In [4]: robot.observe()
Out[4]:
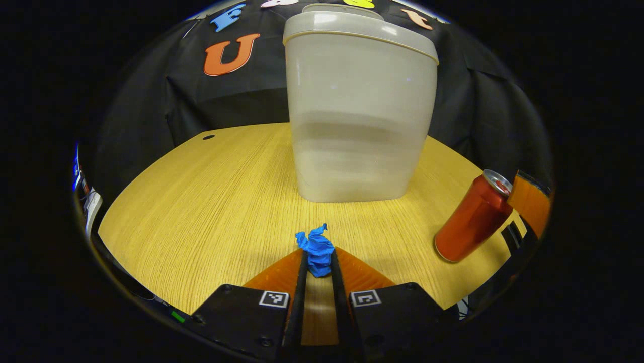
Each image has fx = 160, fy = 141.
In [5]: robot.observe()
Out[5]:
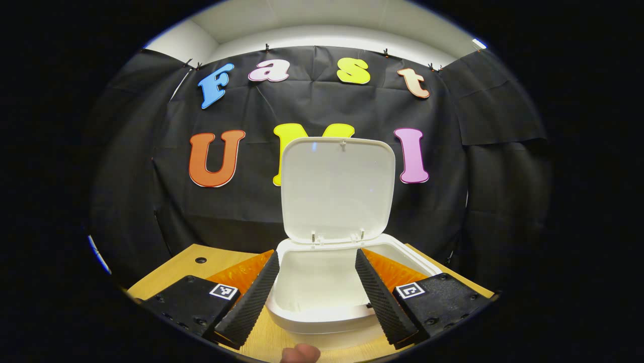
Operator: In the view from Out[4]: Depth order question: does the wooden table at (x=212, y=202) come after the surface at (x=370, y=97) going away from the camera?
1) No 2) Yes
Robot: 2)
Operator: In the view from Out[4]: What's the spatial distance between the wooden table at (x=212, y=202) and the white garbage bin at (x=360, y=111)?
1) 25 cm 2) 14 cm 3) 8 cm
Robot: 1)
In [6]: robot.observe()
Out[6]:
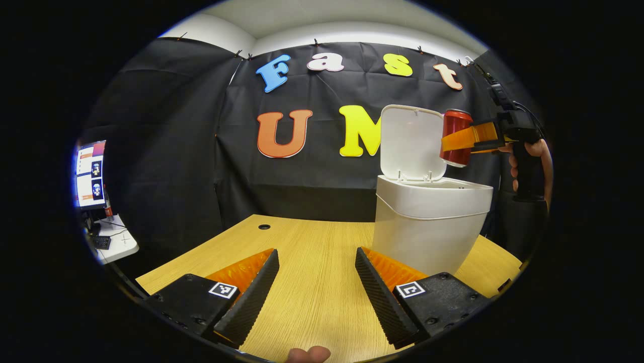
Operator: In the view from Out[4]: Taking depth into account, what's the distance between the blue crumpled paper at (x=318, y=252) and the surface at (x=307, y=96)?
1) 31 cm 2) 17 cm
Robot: 2)
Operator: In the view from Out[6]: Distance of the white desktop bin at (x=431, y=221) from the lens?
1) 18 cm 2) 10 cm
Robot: 1)
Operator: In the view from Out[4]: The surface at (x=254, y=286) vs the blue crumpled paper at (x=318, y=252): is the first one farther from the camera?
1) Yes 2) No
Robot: 2)
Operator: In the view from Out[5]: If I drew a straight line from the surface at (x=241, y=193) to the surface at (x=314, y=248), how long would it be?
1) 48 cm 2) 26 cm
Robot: 1)
